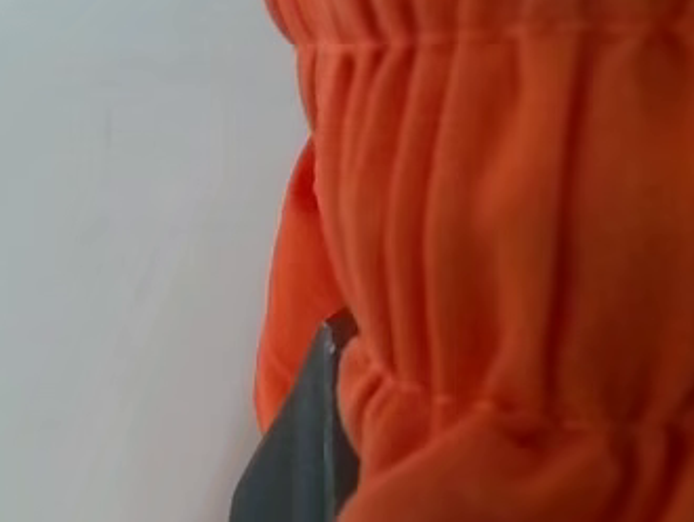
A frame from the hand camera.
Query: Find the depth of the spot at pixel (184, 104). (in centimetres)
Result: about 28.9 centimetres
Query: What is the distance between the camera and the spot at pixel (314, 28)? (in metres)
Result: about 0.076 metres
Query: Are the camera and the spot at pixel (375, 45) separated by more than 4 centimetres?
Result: yes
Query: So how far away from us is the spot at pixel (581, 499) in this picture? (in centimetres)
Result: about 7.0 centimetres
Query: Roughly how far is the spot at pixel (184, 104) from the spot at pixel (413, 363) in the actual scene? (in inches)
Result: about 9.2 inches
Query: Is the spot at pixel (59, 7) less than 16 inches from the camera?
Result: yes
